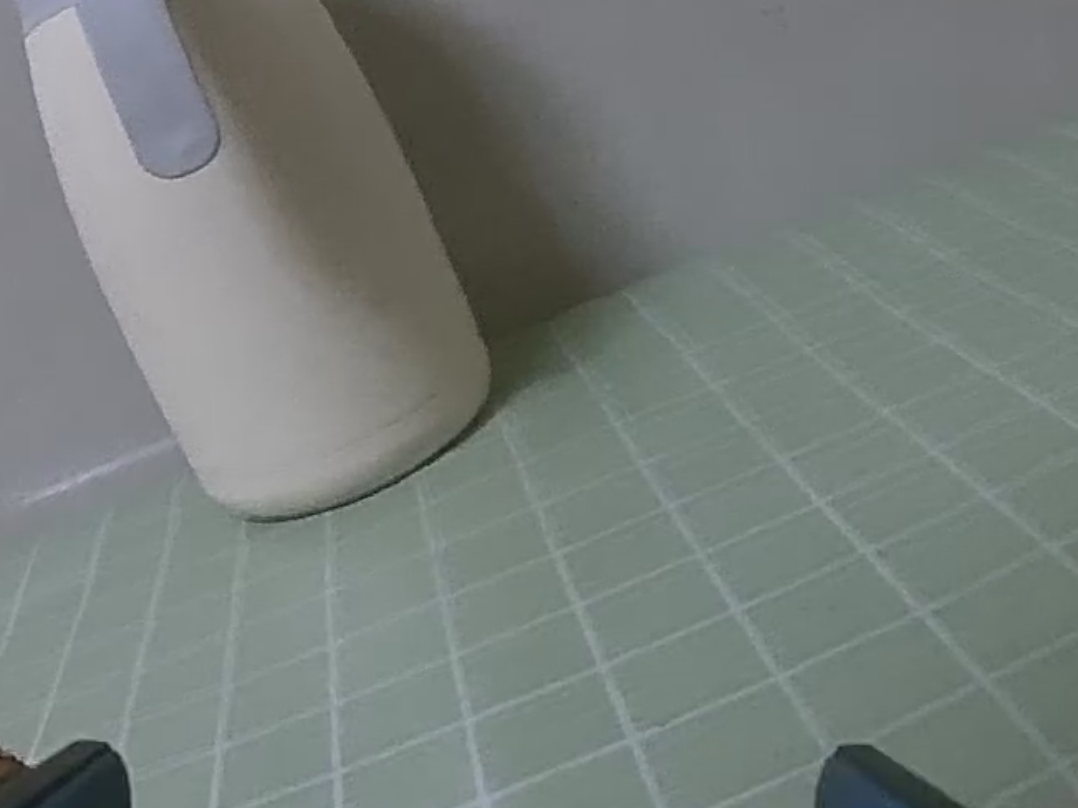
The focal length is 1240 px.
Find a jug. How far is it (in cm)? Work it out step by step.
Position in the image: (240, 240)
Opposite edges: (75, 225), (371, 88)
Size in the image = √((371 - 75)² + (225 - 88)²) = 326 px
True size ≈ 12.0 cm
Depth = focal length × true size / size in the image = 1240 × 12.0 / 326 = 45.6 cm
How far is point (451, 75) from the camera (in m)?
0.533
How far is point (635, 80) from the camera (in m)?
0.538
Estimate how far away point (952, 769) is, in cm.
22.3
